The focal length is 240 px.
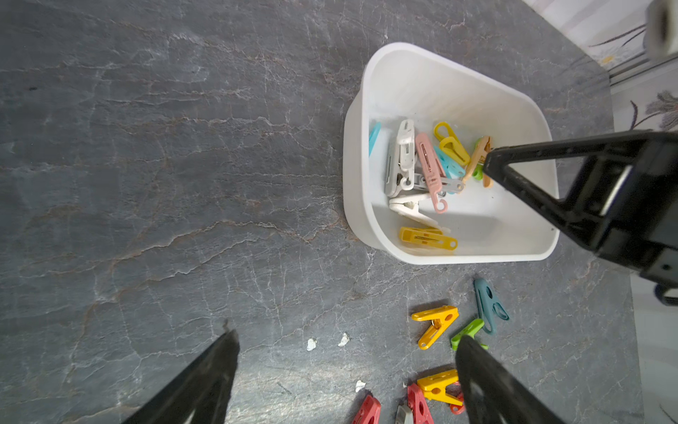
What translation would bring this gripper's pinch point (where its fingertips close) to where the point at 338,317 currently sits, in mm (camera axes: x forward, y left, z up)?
(113, 5, -38)

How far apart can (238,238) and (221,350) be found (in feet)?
0.346

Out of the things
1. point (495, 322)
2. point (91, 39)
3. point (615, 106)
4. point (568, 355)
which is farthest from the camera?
point (615, 106)

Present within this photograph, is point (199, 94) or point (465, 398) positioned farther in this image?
point (199, 94)

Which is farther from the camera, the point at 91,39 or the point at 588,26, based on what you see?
the point at 588,26

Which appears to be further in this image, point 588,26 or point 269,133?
point 588,26

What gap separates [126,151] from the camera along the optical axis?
6.26 inches

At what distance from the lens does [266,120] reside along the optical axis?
0.657 ft

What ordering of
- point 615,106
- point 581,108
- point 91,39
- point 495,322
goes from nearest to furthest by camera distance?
point 91,39
point 495,322
point 581,108
point 615,106

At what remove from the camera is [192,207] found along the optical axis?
0.171 meters

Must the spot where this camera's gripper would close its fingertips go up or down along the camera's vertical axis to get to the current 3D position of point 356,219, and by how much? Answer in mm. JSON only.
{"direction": "up", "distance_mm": 43}

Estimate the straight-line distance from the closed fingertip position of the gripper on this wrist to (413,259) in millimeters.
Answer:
89

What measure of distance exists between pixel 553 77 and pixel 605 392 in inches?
19.71

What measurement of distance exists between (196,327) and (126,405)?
0.169ft

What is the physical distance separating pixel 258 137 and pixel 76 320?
157 millimetres

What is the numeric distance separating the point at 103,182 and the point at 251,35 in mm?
154

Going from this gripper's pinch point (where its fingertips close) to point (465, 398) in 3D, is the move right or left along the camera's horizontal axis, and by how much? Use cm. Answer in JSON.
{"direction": "right", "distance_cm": 4.2}

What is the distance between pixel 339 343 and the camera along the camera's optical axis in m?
0.205

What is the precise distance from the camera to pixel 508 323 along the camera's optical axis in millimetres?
299

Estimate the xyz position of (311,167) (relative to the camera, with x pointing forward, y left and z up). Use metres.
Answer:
(0.213, 0.029, 0.035)

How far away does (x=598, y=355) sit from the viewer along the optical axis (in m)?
0.382

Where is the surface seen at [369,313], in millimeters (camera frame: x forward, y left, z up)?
(220, -23, -90)

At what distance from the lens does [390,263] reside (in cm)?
23.6

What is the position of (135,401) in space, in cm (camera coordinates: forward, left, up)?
(14.8, 13.1, -11.2)

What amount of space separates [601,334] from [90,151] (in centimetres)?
67.7

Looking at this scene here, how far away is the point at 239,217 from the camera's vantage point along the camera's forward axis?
0.603 ft

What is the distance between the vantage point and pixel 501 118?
0.906ft
